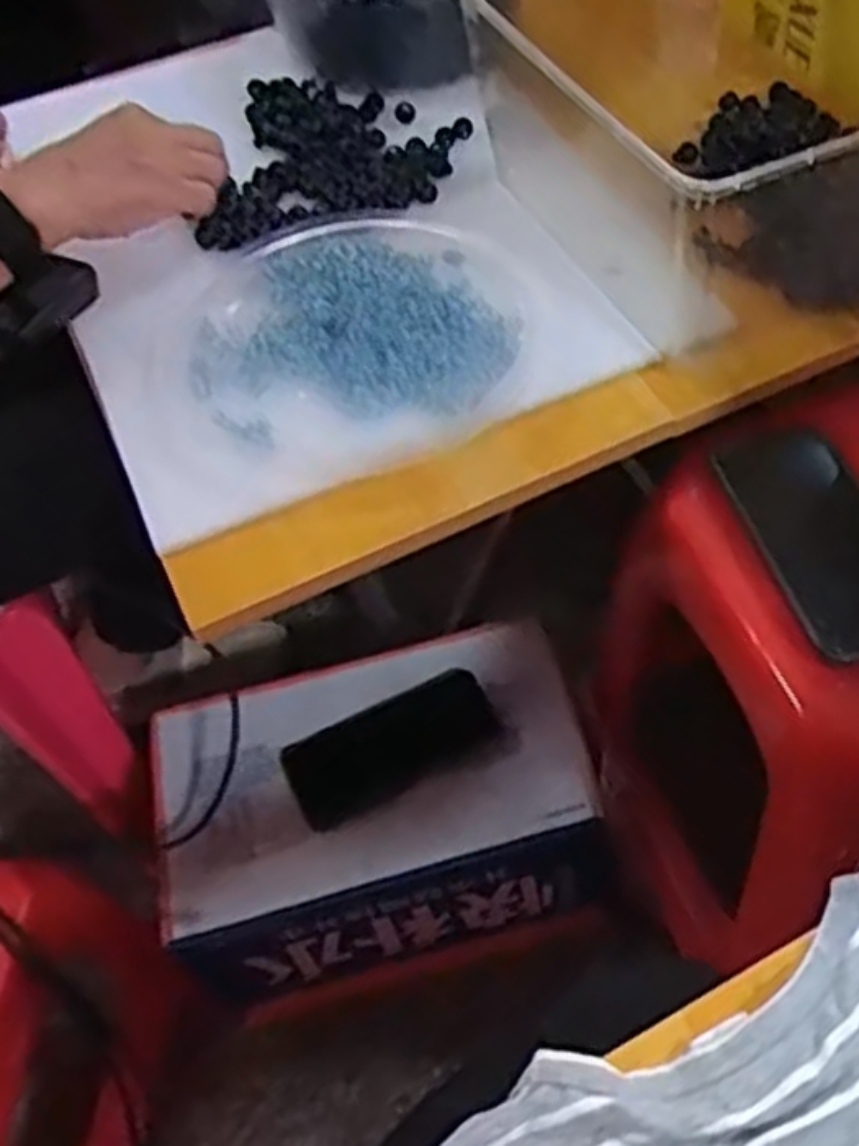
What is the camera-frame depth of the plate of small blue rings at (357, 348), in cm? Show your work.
Edge pixels: (188, 351), (524, 311)
Real span parallel to the image plane ≈ 21.2 cm
Span in pixels = √((524 - 188)² + (351 - 311)²) = 338 px
Focal length ≈ 1100 px
Depth = focal length · real span / span in pixels = 1100 · 21.2 / 338 = 69.0 cm
